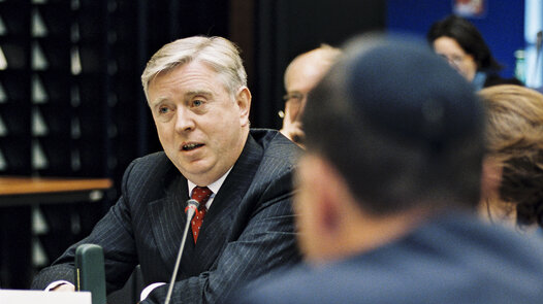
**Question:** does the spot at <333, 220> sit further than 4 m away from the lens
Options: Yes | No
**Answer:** No

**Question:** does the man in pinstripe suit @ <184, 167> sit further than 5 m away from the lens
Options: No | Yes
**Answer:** No

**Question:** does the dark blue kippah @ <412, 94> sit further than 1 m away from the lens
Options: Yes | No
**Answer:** Yes

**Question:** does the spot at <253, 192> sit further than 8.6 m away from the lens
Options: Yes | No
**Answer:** No

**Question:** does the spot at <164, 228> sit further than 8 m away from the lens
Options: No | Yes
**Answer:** No

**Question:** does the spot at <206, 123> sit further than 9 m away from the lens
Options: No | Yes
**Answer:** No

